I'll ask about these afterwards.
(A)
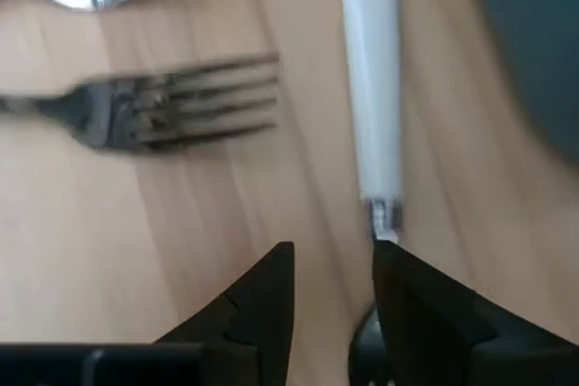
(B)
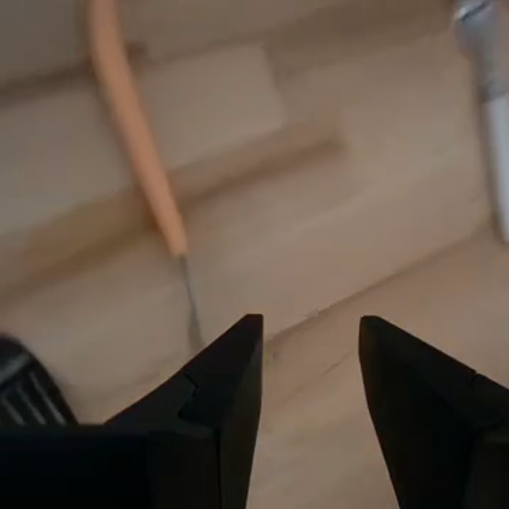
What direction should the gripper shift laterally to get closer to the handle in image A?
Right

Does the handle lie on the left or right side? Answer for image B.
Right

